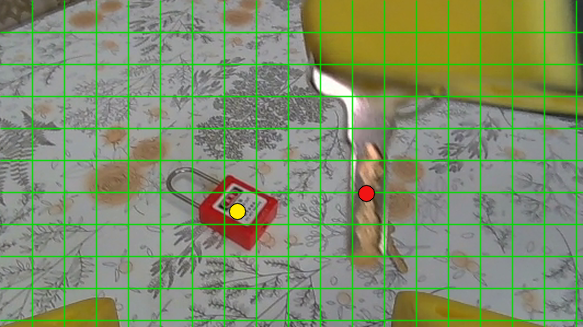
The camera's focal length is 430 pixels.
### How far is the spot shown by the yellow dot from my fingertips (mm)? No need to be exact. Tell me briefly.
209 mm.

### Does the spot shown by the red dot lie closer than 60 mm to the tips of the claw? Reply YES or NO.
YES

